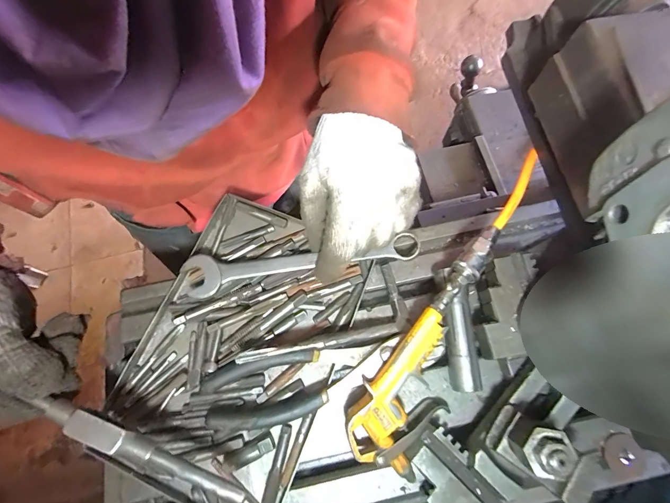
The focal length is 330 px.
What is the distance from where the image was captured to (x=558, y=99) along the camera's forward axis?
254 mm

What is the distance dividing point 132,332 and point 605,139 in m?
0.416

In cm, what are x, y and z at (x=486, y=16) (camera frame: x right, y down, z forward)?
(71.7, -111.1, 154.8)

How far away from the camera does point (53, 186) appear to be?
0.290 m

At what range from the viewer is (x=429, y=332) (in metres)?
0.267

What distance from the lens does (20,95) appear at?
17.9 cm

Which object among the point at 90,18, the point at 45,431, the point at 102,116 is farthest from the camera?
the point at 45,431

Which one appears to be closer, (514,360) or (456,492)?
(456,492)

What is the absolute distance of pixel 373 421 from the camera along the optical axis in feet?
0.830

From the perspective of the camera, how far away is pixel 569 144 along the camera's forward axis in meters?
0.251

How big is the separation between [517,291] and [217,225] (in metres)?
0.288

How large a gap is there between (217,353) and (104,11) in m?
0.243

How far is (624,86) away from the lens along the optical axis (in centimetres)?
21.1

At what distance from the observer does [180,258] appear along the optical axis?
590mm

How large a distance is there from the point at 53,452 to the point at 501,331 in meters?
1.372

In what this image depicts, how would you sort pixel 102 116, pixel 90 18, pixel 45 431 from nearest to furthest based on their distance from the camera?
pixel 90 18, pixel 102 116, pixel 45 431

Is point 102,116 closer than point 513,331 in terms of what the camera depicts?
Yes

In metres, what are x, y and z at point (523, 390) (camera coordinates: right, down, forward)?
(0.146, 0.108, 0.254)

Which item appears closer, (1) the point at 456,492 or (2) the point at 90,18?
(2) the point at 90,18

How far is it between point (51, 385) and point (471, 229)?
0.379 meters

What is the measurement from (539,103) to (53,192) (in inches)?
16.96

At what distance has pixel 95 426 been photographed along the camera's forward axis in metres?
0.221

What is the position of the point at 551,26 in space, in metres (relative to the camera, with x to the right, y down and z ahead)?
(0.187, -0.195, 0.284)
